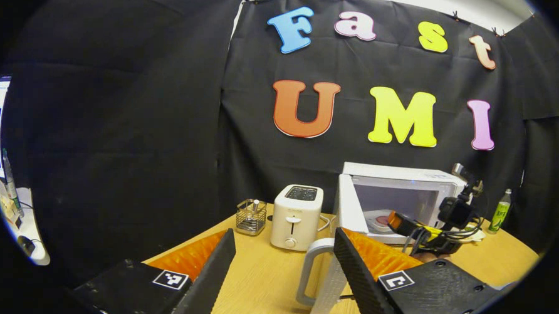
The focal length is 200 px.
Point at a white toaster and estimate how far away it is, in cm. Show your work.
Pixel: (297, 203)
Edge pixels: (272, 213), (319, 220)
Span in pixels = √((319 − 272)² + (220 − 213)²) = 48 px
Physical span ≈ 11.7 cm
Depth = focal length × physical span / span in pixels = 200 × 11.7 / 48 = 48.8 cm
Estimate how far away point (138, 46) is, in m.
0.54
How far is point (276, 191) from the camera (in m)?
0.93
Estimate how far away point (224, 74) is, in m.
0.99
